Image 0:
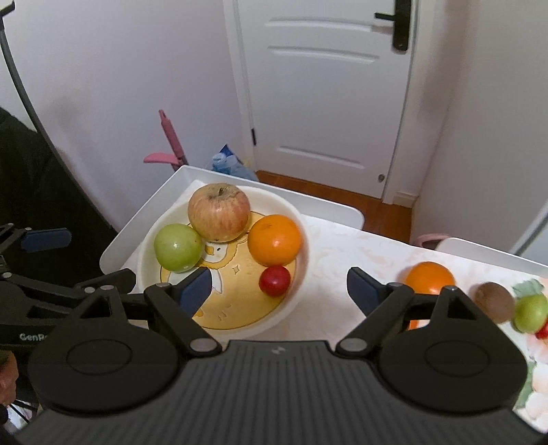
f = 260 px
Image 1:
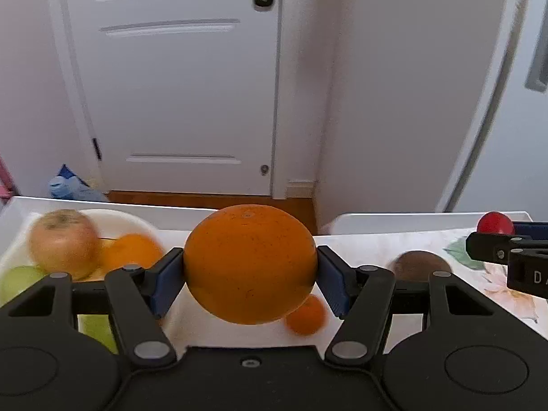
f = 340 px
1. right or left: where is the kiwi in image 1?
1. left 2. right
2
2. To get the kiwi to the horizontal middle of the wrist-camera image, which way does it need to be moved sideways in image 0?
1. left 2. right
1
